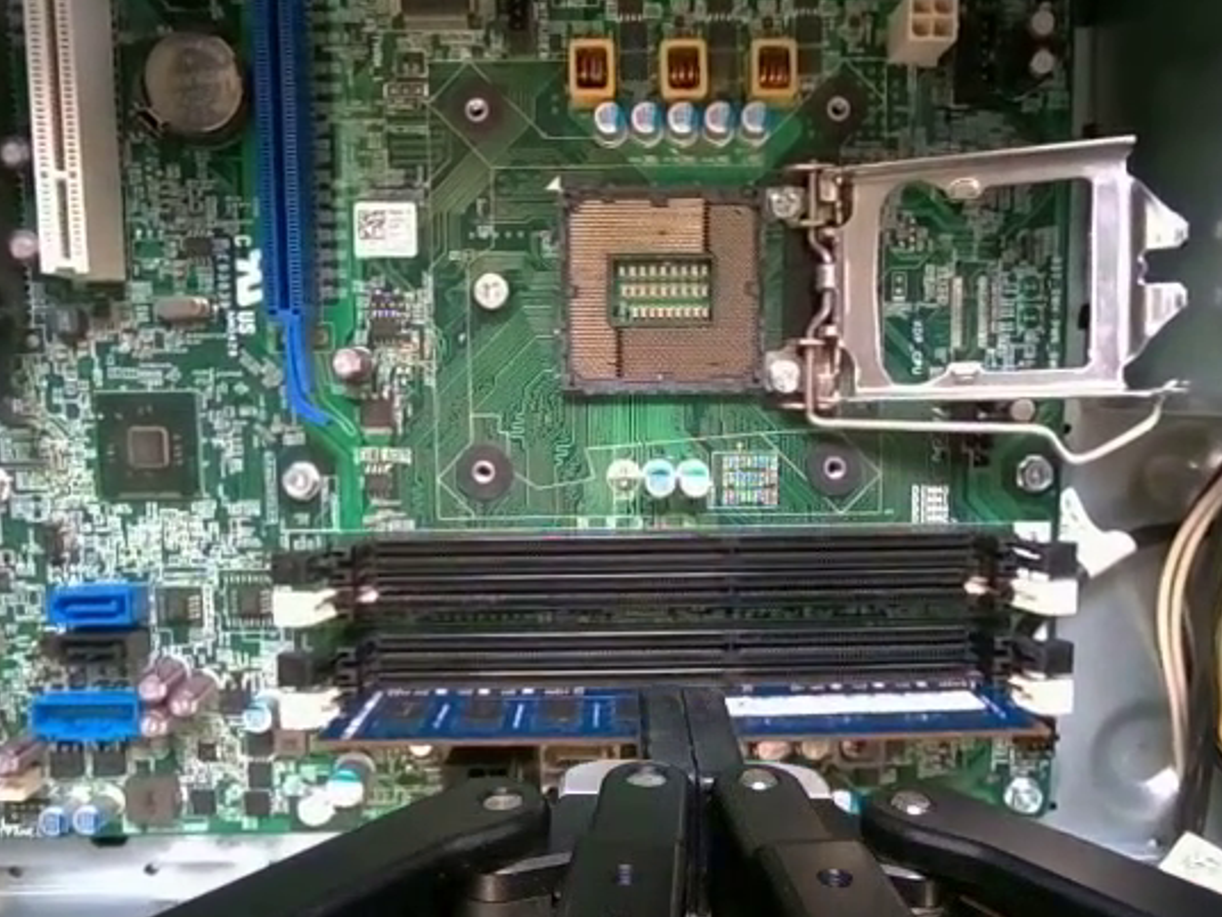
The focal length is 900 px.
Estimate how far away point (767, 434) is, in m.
0.192
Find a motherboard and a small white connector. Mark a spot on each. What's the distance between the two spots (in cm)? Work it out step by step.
Motherboard: at (365, 263), depth ≈ 18.8 cm
Small white connector: at (926, 17), depth ≈ 17.2 cm
Difference across the image ≈ 12.1 cm
Depth difference = 18.8 - 17.2 = 1.6 cm
Total distance = √(difference across the image² + depth difference²) = √(12.1² + 1.6²) = 12.2 cm
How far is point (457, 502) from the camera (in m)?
0.193
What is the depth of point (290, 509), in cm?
19.3
